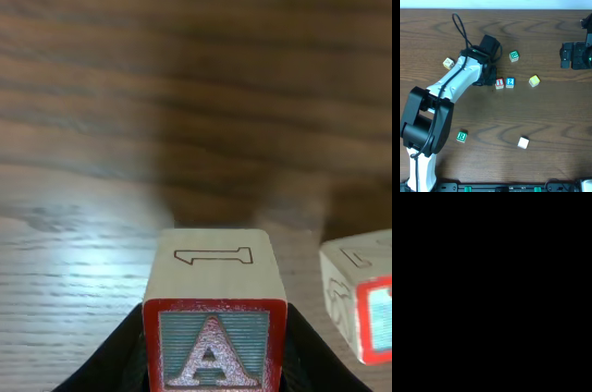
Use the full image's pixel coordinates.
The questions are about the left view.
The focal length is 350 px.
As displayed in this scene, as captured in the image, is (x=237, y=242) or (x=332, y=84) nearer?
(x=237, y=242)

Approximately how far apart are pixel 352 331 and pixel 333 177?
2.02 inches

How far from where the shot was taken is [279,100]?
4.59 inches

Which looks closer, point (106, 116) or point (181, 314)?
point (181, 314)

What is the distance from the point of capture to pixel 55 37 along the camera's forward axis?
11.2cm

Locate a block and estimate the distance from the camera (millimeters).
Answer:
(214,347), 74 millimeters

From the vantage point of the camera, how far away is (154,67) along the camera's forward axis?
0.114 m

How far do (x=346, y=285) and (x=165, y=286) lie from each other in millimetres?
60

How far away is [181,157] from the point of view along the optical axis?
0.121m

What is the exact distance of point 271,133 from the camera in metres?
0.119

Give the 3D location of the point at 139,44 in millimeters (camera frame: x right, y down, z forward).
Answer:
(-18, -48, 112)

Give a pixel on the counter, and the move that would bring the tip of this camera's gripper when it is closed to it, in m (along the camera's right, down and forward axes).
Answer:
(25, 219), offset (-0.063, -0.026, 0.031)

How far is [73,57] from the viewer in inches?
4.45

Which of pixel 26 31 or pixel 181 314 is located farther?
pixel 26 31

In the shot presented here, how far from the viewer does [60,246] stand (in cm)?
12.8

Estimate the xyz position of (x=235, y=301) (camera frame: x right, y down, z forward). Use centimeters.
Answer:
(0.8, 2.1, 7.1)

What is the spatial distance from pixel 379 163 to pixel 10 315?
0.146m

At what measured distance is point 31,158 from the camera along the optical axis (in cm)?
12.1

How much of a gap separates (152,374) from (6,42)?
0.347 feet
